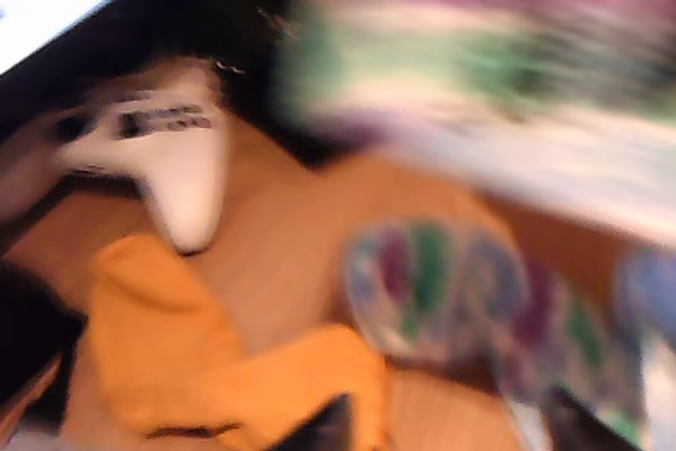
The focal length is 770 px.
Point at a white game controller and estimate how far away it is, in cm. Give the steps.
Position in the image: (154, 127)
Edges: (20, 128), (226, 162)
Size in the image = sqrt((226 - 20)^2 + (162 - 128)^2) = 209 px
True size ≈ 13.7 cm
Depth = focal length * true size / size in the image = 770 * 13.7 / 209 = 50.5 cm
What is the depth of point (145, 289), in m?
0.431
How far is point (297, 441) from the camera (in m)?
0.112
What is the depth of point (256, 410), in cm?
34.9
